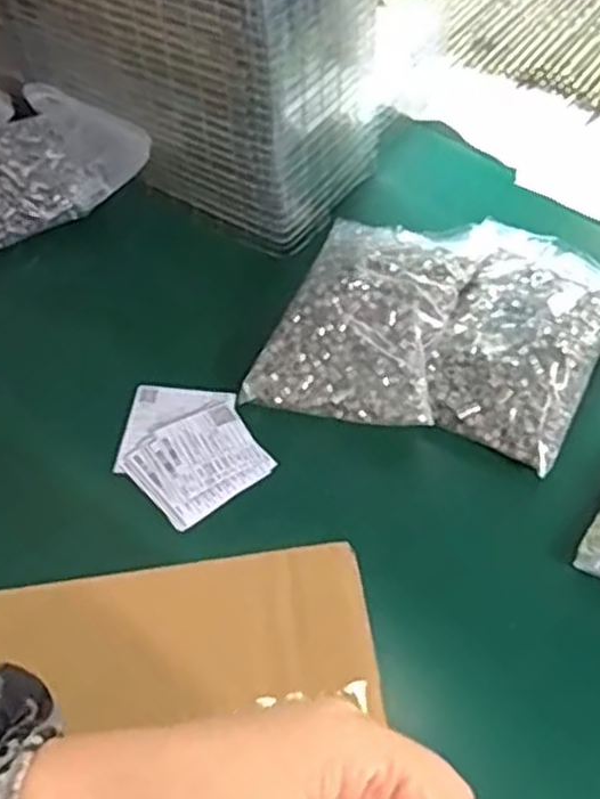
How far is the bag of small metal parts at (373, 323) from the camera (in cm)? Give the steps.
Edge pixels: (387, 227), (332, 419)
Physical size ~ 16.4 cm
Size in the image = sqrt((387 - 332)**2 + (419 - 227)**2) = 200 px
Focal length ~ 820 px
Distance = focal length * physical size / size in the image = 820 * 16.4 / 200 = 67.2 cm
